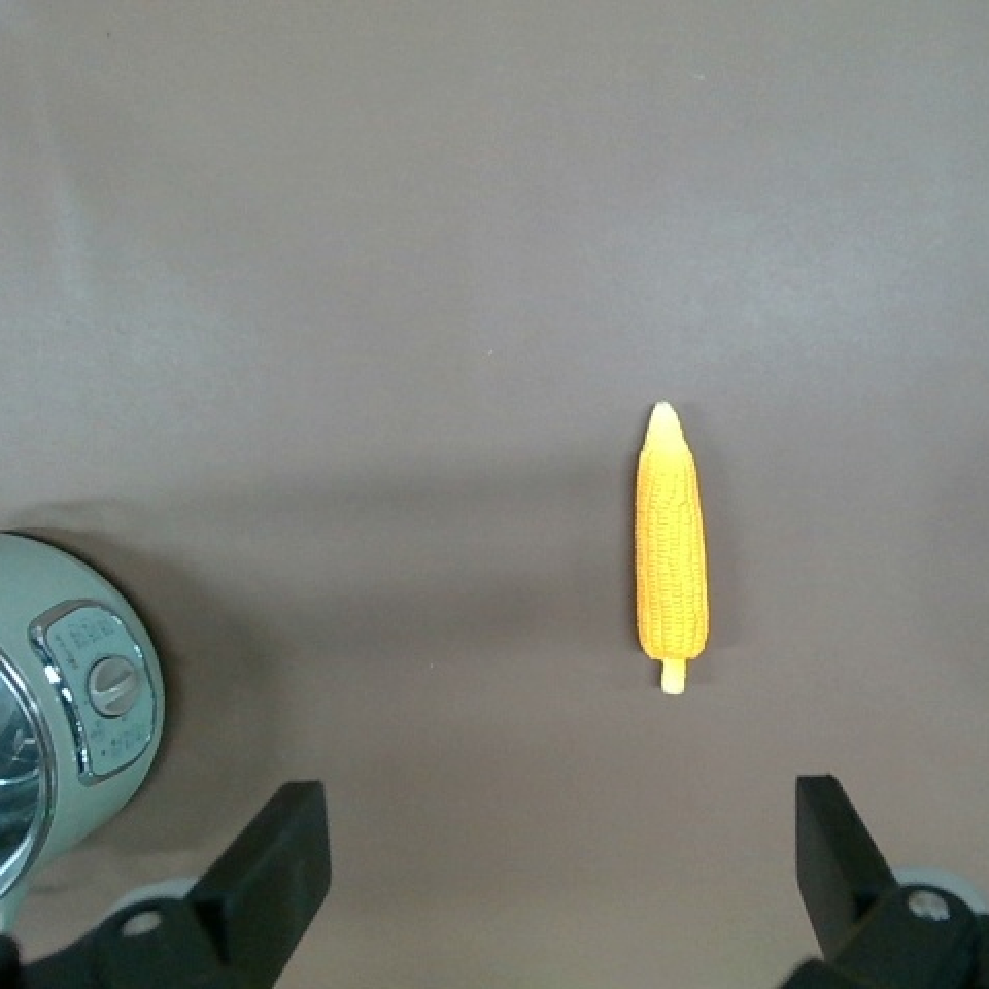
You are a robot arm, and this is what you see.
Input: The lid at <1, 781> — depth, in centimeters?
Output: 52
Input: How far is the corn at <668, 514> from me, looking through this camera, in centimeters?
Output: 55
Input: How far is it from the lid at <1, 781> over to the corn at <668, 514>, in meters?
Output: 0.47
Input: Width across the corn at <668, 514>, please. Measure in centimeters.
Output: 5
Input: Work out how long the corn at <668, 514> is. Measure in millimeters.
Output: 212
